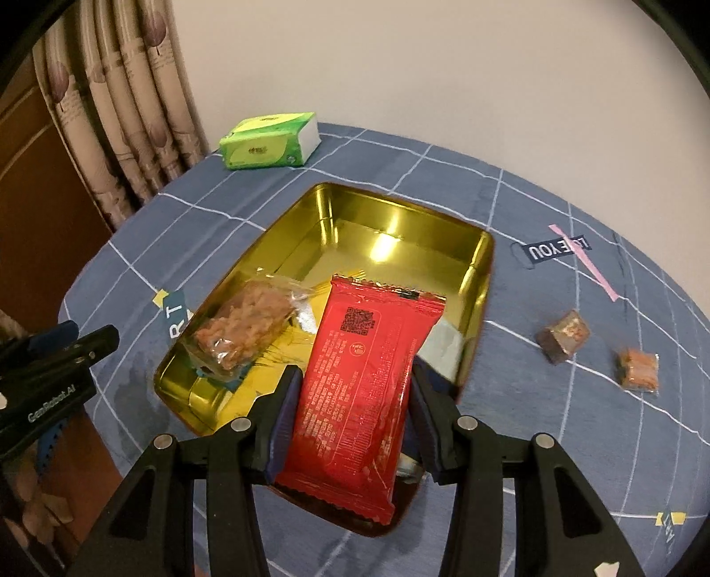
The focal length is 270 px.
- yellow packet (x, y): <284, 348>
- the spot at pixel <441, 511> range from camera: 13.8 centimetres.
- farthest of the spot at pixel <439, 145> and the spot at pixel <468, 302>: The spot at pixel <439, 145>.
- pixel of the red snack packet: <364, 399>
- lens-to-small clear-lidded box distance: Not in the image.
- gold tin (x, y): <399, 208>
